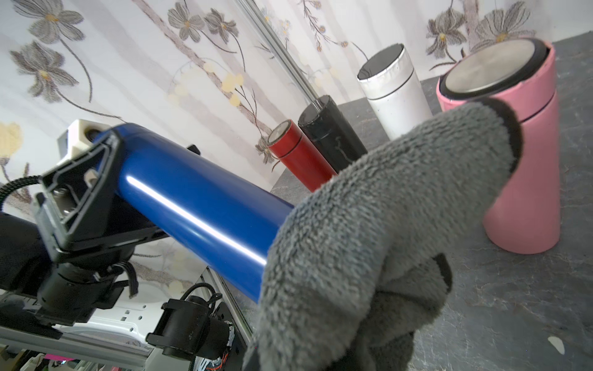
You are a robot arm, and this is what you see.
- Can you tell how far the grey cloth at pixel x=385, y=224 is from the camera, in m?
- Its depth is about 0.058 m.
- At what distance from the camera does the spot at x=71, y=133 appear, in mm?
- About 208 mm from the camera.
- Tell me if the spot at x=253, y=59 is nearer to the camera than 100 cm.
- yes
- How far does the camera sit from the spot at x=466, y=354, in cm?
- Depth: 22.5 cm.
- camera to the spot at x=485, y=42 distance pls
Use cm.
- Around 46.0 cm.
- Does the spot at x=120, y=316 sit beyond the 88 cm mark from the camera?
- no
